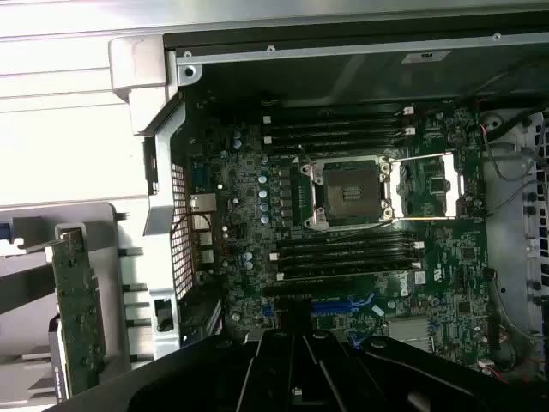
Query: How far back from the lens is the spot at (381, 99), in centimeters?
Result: approximately 34.3 cm
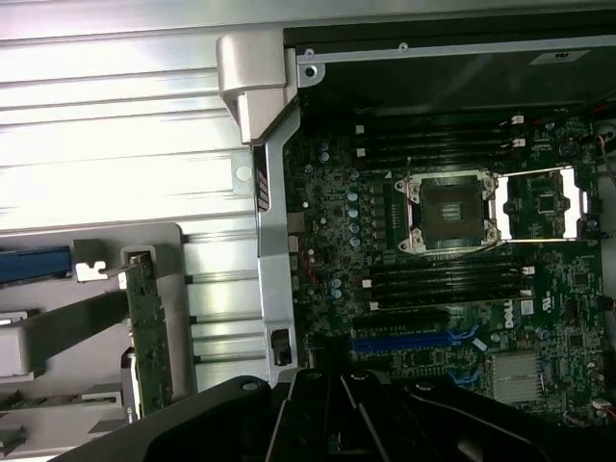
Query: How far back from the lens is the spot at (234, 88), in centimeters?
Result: approximately 20.0 cm
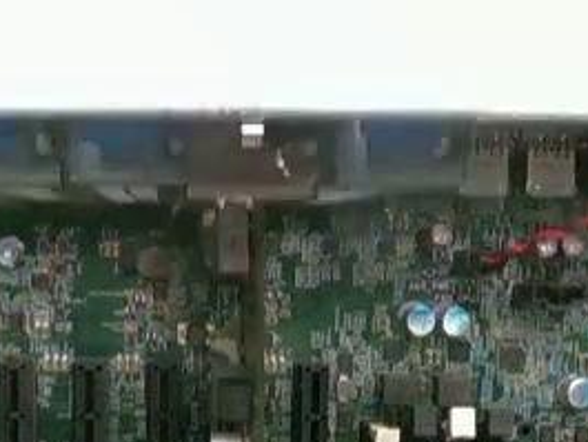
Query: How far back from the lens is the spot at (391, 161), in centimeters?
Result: approximately 13.9 cm
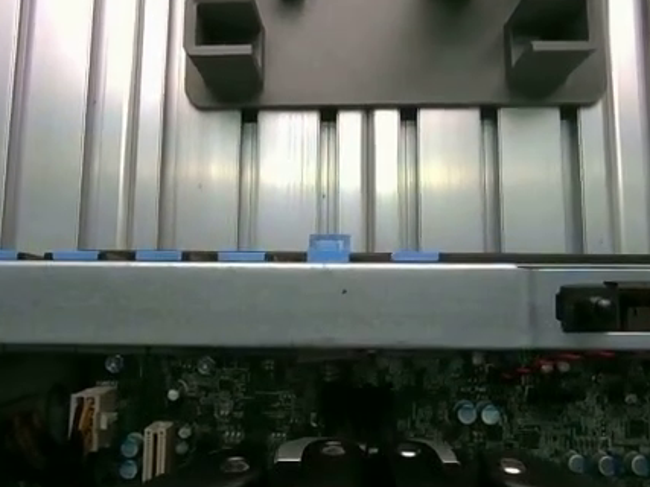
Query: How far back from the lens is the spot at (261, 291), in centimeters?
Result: approximately 12.1 cm
